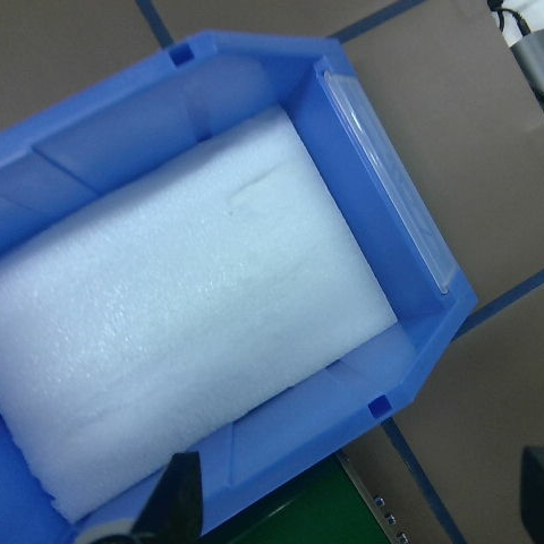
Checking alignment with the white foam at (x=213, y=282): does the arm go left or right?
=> left
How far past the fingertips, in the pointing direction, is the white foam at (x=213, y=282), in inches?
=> approximately 7.7 in
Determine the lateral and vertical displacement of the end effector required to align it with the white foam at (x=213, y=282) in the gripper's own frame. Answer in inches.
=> 3.3 in left, 1.2 in up
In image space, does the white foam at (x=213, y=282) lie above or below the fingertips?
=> above
